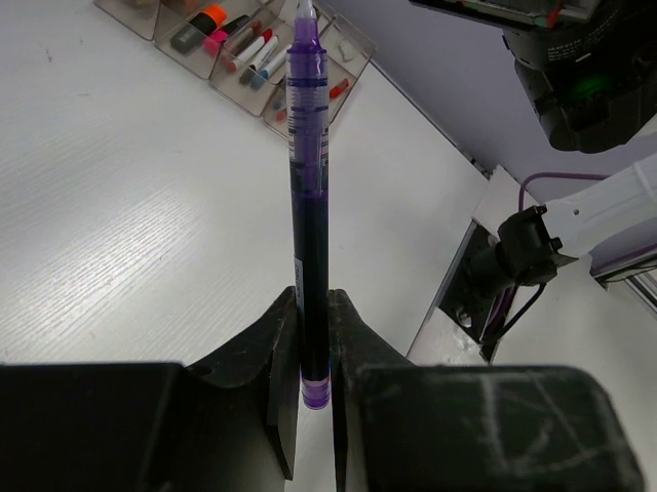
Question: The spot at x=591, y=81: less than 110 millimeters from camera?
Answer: no

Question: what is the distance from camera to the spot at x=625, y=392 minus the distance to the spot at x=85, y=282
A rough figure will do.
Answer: Close to 324 millimeters.

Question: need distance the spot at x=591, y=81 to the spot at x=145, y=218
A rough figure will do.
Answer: Approximately 369 millimeters.

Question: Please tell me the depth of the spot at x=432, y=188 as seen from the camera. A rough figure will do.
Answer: Around 642 millimeters.

